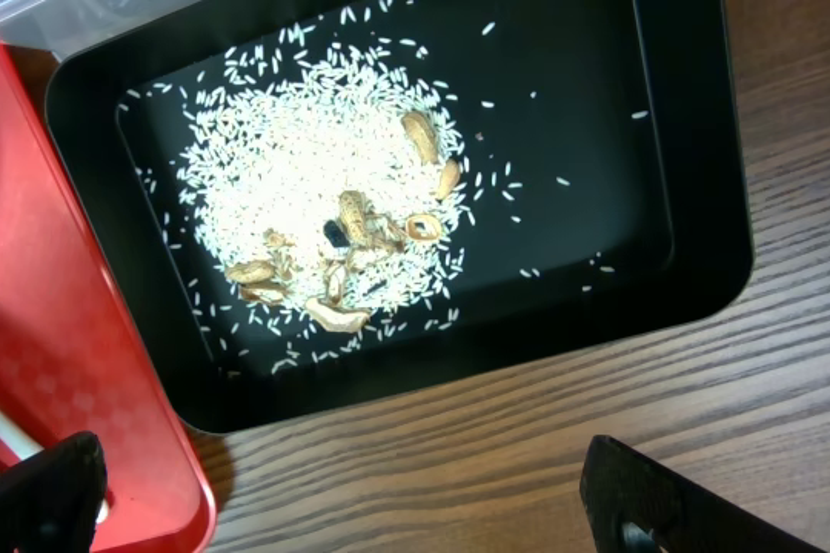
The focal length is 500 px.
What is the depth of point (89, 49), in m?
0.207
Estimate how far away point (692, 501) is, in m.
0.067
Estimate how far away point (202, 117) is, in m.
0.246
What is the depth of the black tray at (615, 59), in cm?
21.1
